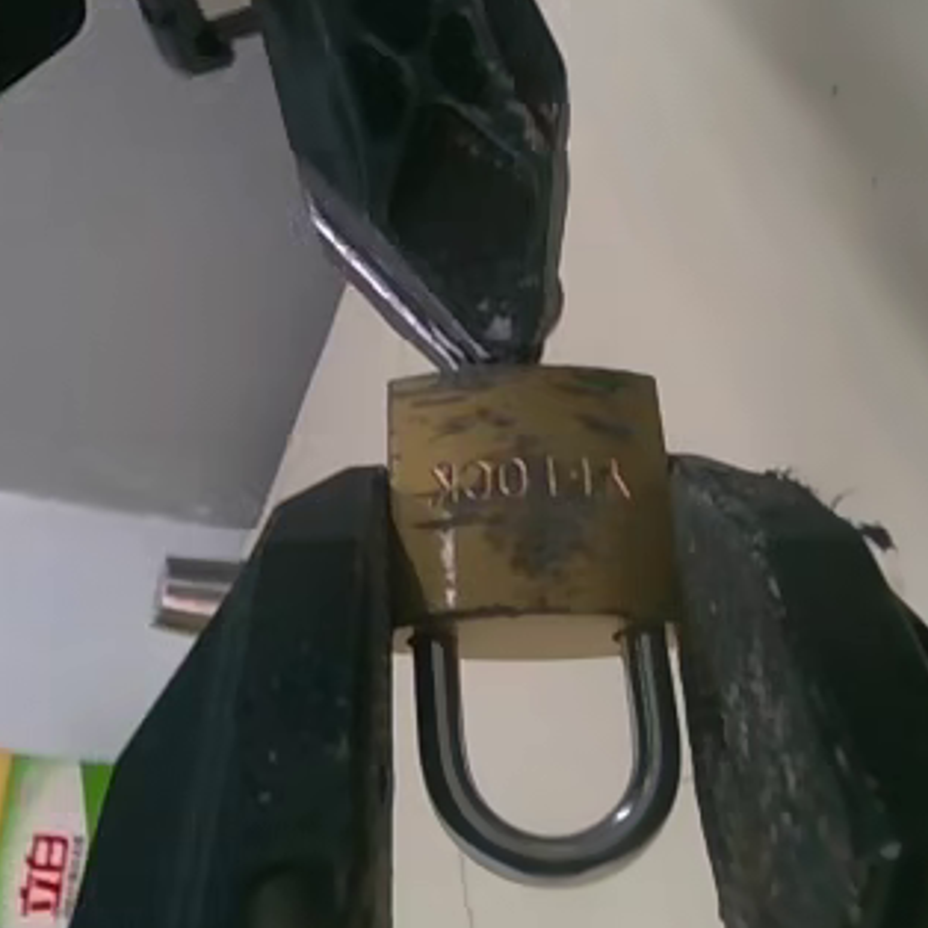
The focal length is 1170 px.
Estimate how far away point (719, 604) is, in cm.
8.4
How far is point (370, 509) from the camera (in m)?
0.09
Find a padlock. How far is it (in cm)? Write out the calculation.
Pixel: (530, 474)
Edge pixels: (528, 369), (546, 880)
Span in pixels = sqrt((546 - 528)^2 + (880 - 369)^2) = 511 px
Actual span: about 4.1 cm
Depth = focal length * actual span / span in pixels = 1170 * 4.1 / 511 = 9.4 cm
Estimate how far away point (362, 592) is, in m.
0.08
